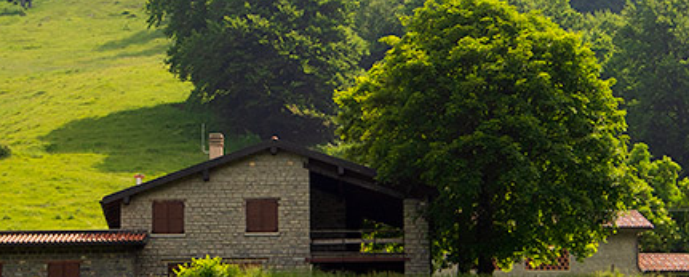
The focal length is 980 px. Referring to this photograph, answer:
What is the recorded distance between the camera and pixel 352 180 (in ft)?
125

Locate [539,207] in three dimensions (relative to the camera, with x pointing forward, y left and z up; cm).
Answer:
(3543, -700, -248)

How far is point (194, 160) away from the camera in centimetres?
6866

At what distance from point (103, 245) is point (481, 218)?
14470 mm

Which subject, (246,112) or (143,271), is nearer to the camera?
(143,271)

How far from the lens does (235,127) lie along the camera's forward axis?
77.3m

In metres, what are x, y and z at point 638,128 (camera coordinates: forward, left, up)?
(73.75, -21.78, 0.68)

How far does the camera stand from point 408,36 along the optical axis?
41272mm

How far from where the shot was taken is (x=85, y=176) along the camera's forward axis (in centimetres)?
6371

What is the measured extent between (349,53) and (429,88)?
4008 cm

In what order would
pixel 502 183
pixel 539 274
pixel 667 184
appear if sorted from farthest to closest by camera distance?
pixel 667 184
pixel 539 274
pixel 502 183

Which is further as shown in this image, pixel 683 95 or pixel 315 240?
pixel 683 95

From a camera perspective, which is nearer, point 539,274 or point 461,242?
point 461,242

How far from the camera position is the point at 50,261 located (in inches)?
1425

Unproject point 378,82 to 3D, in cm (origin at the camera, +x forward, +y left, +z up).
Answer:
(4169, -141, 237)

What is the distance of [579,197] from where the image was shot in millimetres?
35456

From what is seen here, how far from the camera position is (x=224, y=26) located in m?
75.7

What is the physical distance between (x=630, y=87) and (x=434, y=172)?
44603mm

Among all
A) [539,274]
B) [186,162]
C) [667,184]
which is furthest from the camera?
[186,162]

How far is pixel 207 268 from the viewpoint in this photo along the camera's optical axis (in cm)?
3137

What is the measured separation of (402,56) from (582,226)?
993cm

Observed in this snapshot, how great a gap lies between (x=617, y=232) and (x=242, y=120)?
3832 centimetres

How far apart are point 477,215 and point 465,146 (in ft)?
10.1
